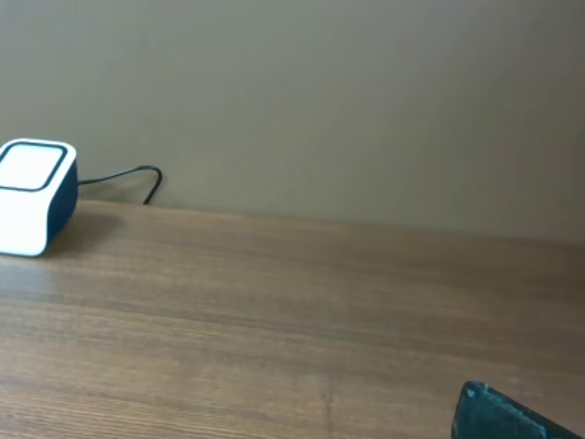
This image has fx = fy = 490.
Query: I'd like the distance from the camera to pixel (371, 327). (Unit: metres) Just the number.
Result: 0.456
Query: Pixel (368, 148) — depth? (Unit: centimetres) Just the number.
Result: 62.5
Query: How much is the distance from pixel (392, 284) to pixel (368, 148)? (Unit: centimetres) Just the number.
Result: 18.2
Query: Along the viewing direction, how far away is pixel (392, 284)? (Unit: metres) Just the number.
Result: 0.530
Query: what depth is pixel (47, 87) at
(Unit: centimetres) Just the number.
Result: 56.0
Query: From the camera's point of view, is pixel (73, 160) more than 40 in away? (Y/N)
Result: N.
